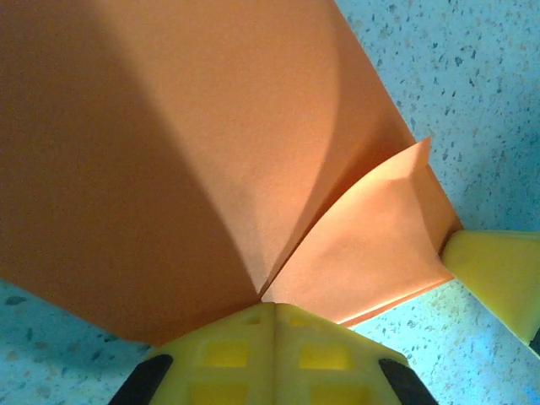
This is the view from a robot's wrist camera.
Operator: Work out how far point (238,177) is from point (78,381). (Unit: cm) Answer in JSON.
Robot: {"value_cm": 5.8}
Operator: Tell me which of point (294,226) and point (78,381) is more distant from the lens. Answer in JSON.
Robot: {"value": "point (294,226)"}
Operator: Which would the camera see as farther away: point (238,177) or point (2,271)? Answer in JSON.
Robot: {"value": "point (238,177)"}
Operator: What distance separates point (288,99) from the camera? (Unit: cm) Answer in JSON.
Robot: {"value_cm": 8.5}
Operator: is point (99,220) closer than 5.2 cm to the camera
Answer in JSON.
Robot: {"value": false}
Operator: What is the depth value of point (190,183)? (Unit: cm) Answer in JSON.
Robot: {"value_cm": 7.6}
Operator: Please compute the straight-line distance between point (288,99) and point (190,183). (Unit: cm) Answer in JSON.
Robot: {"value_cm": 3.3}
